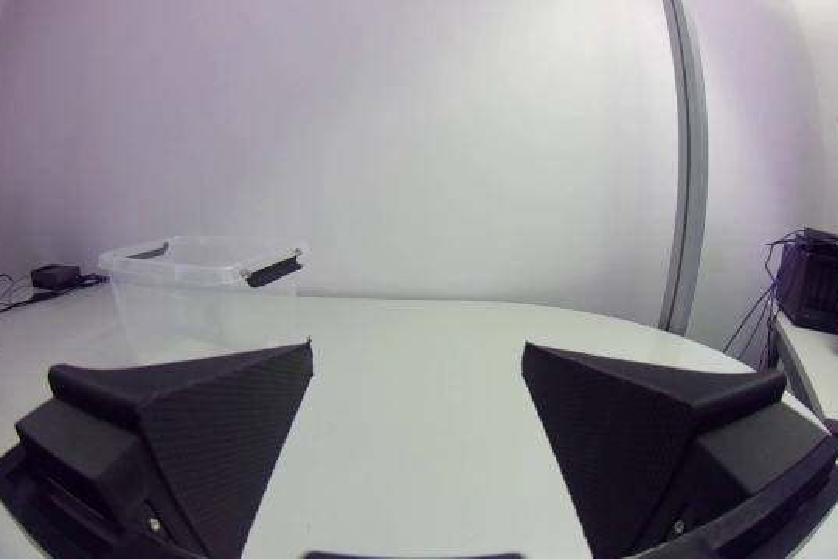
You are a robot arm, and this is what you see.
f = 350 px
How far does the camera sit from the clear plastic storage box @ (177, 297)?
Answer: It's roughly 32.0 cm from the lens.
